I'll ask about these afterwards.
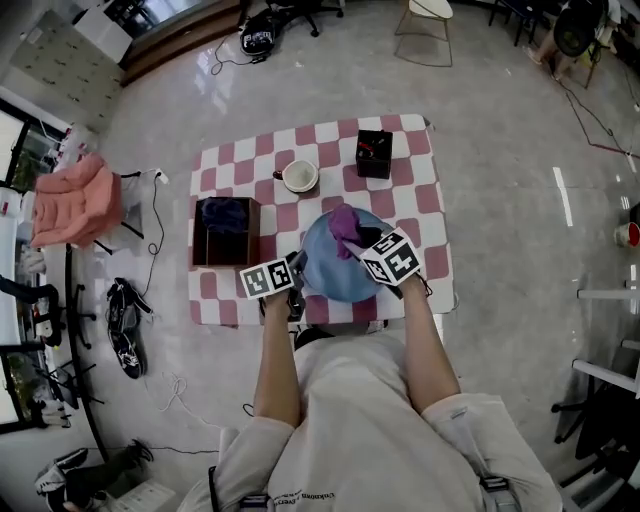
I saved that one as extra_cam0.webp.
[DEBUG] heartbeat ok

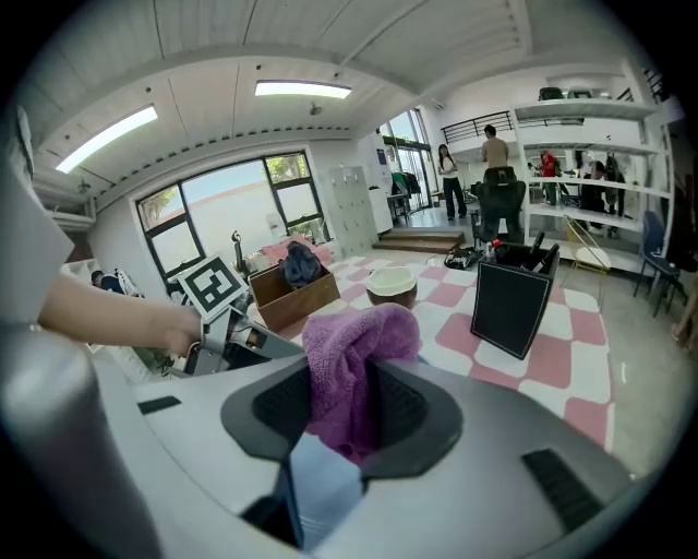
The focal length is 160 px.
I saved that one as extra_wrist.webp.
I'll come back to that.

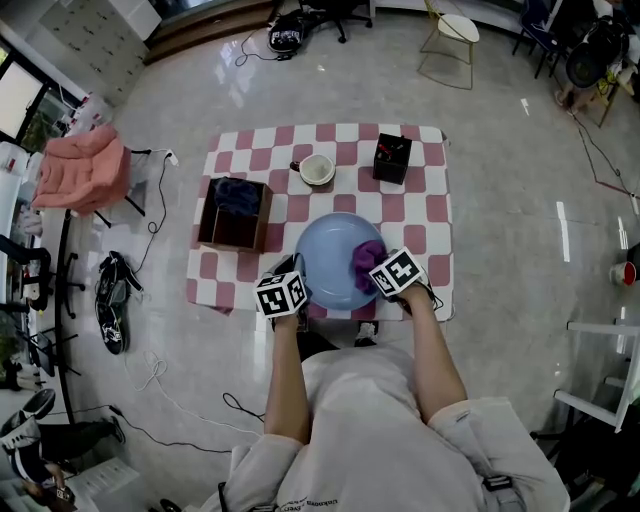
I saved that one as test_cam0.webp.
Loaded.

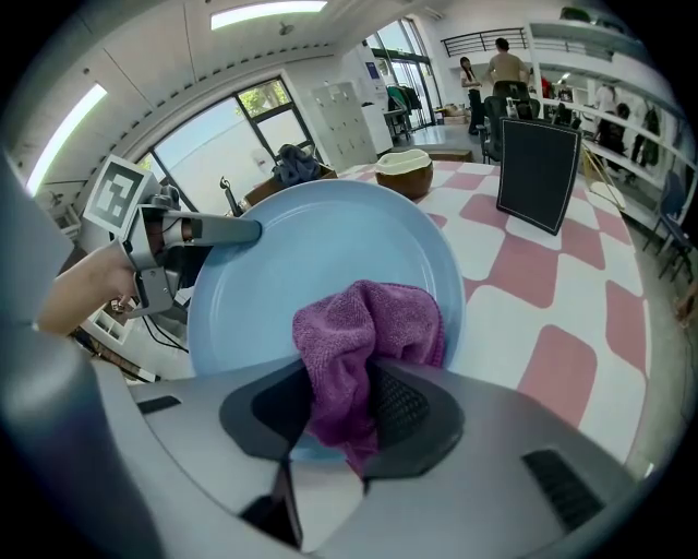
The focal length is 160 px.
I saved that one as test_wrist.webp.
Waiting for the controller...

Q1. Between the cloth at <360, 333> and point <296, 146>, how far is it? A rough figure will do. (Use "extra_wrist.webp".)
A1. 13 ft.

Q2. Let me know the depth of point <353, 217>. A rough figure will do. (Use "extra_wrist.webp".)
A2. 11 ft.

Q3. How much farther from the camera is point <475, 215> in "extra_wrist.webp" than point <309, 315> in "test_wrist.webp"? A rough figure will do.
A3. 5 ft.

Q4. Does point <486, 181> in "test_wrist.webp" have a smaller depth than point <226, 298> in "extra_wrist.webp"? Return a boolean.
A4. False

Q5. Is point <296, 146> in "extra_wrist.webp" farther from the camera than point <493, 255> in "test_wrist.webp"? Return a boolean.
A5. True

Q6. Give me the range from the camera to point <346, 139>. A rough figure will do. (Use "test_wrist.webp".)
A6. 8 ft.

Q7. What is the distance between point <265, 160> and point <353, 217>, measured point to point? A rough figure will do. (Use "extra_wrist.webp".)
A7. 7 ft.

